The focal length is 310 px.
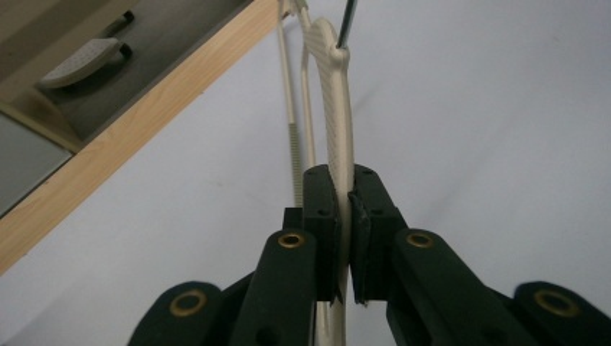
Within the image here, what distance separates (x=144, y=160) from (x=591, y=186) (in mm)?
315

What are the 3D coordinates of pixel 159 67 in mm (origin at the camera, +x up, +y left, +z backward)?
(492, 683, -1445)

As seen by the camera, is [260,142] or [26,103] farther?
[26,103]

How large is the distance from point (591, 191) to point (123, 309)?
293 millimetres

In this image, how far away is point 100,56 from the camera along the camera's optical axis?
1.46 m

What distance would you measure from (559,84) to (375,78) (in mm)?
120

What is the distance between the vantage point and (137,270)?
223mm

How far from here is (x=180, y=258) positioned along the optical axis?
0.713 ft

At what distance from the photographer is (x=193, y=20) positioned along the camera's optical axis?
1557mm

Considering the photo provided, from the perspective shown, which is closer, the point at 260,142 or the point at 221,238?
the point at 221,238

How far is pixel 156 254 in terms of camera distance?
0.23 m

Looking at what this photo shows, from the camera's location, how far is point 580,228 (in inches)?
6.27

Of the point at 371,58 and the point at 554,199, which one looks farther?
the point at 371,58

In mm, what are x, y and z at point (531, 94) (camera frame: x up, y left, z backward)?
(51, -147, -202)

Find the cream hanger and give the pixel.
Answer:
(339, 136)

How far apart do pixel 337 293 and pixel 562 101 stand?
0.661 feet

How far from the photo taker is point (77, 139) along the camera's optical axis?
4.359 feet

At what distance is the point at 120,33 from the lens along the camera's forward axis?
1.70 metres
